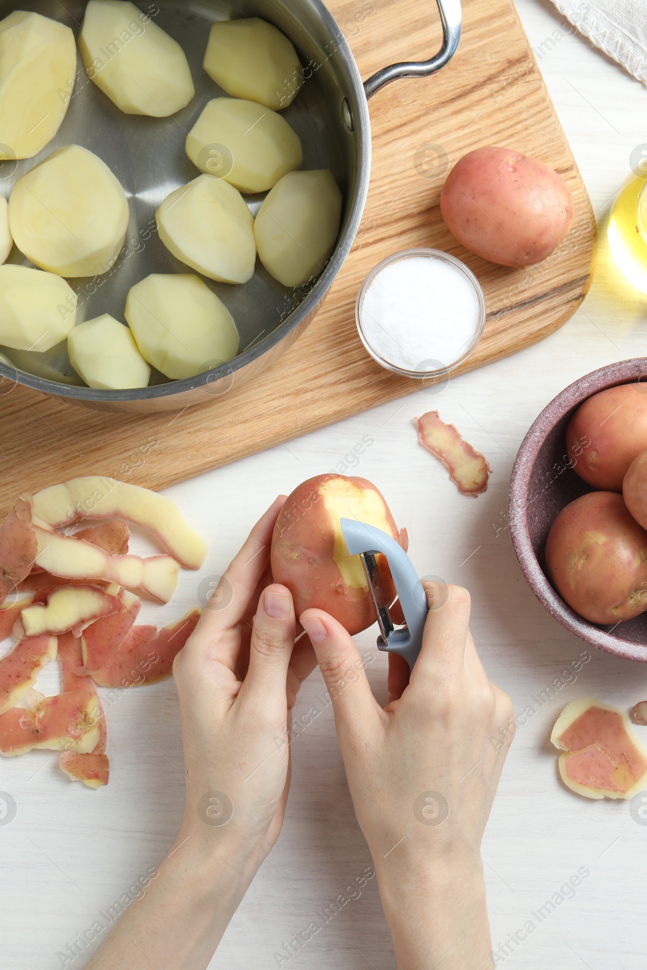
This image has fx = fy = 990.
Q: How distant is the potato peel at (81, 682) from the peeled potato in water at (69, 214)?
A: 23.5 cm
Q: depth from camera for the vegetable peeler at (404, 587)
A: 43.1 cm
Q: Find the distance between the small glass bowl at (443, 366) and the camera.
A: 49.7 cm
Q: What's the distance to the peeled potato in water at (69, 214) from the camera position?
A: 47.9 cm
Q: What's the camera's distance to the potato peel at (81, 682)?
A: 51.0 cm
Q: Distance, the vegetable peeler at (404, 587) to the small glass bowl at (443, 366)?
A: 12.6 cm
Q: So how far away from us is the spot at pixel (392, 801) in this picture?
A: 44.5 cm
